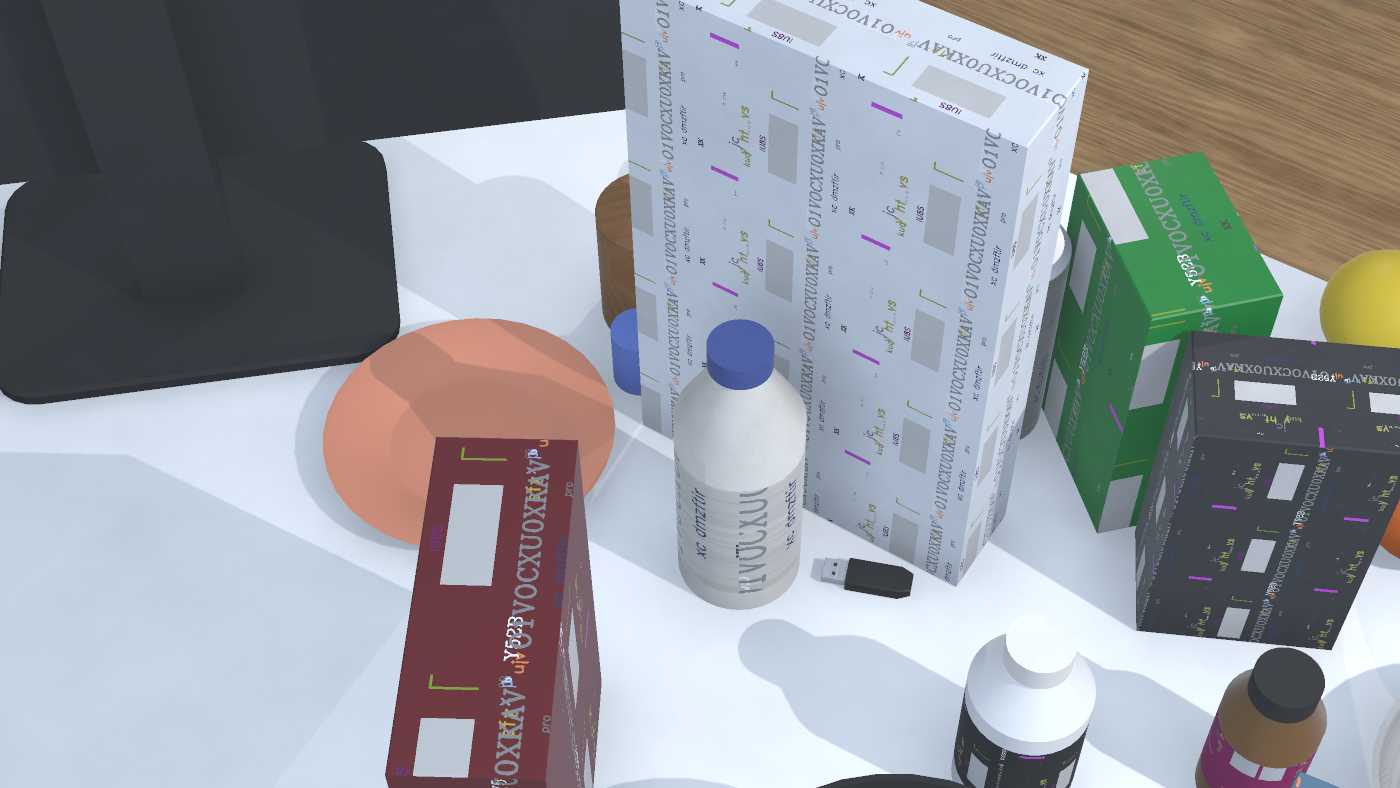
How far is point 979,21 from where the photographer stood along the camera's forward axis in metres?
2.30

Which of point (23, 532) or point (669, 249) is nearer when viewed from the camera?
point (669, 249)

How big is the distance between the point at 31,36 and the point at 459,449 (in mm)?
352

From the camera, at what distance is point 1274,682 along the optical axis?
848mm

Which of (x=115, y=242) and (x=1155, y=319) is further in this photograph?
(x=115, y=242)

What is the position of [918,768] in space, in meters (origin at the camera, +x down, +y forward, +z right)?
(0.175, 0.930, 0.102)

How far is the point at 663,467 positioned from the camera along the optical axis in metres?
1.04

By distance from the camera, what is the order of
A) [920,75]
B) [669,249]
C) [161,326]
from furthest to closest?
[161,326], [669,249], [920,75]

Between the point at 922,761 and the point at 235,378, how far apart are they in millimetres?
425

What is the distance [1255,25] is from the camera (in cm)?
228.6

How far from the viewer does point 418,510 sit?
1.01 meters

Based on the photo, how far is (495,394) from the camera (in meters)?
1.07

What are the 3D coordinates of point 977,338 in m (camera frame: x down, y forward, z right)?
(-0.024, 0.849, 0.118)

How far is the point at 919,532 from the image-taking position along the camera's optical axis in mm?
977

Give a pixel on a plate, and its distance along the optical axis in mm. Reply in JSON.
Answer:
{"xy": [457, 399], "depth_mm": 1066}

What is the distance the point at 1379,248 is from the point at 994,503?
4.061ft

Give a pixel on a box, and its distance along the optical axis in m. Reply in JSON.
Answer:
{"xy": [500, 624], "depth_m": 0.754}

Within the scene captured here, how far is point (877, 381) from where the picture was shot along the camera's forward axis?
911 millimetres

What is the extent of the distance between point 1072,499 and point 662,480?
21.2 centimetres
